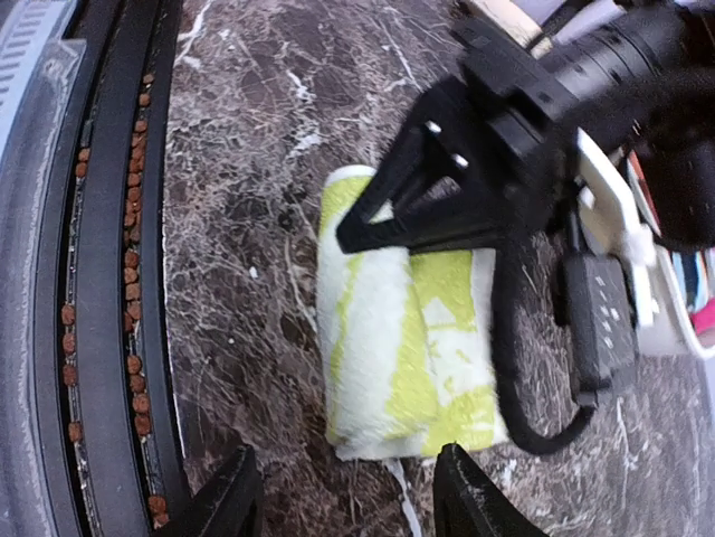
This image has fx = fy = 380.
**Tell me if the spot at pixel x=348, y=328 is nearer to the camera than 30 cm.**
Yes

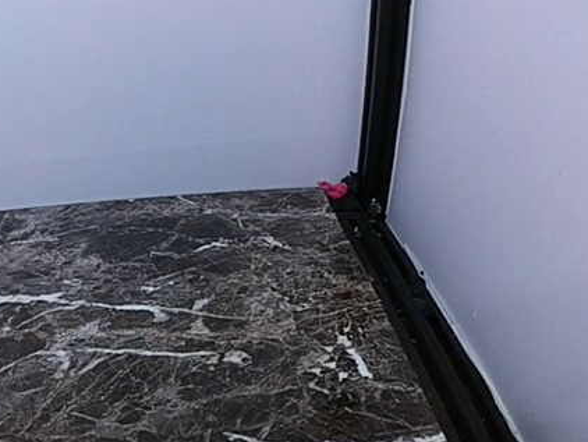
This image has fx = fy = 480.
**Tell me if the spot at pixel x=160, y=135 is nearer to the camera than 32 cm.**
No

